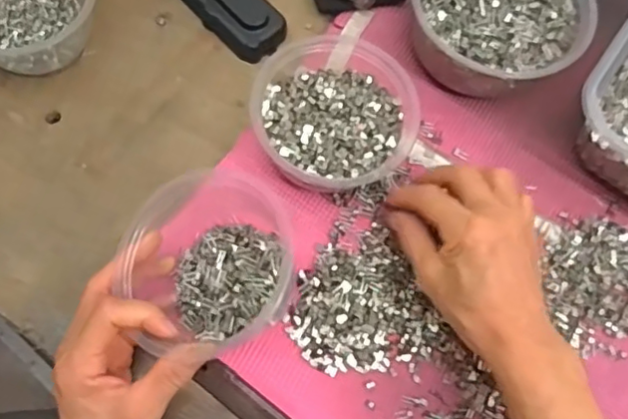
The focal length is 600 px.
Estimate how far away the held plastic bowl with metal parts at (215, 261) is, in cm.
38.9
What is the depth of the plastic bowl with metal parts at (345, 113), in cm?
44.2
